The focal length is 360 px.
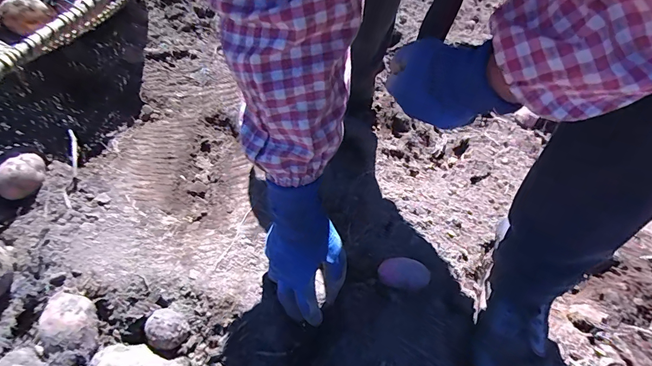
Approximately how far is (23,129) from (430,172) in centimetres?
78.3

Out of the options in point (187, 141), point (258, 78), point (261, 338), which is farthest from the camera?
point (187, 141)

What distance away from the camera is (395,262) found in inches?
21.18

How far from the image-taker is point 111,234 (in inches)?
19.49

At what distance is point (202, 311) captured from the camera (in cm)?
45.6

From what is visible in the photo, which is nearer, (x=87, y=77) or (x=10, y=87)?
(x=10, y=87)

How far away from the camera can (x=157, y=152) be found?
26.00 inches

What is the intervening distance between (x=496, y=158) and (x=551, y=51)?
56.6 cm

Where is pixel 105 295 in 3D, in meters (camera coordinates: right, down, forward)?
(-0.274, 0.140, 0.434)

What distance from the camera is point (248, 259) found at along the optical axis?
515 mm

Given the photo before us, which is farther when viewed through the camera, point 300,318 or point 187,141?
point 187,141

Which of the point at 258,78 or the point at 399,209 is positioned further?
the point at 399,209

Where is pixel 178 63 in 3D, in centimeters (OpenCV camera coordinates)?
(-33.3, -27.0, 78.6)

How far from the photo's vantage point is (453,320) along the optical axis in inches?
20.80

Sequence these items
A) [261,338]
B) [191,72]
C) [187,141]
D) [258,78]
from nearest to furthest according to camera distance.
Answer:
[258,78]
[261,338]
[187,141]
[191,72]

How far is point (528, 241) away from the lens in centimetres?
50.0

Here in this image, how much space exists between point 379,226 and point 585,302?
0.35 m

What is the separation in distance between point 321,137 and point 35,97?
0.68m

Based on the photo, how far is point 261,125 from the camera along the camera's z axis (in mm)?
329

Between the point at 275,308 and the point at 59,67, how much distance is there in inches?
26.51

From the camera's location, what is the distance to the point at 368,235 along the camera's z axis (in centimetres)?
60.0

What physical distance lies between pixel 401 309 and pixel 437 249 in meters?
0.14

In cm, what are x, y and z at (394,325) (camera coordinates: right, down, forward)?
(8.5, 18.0, 47.4)
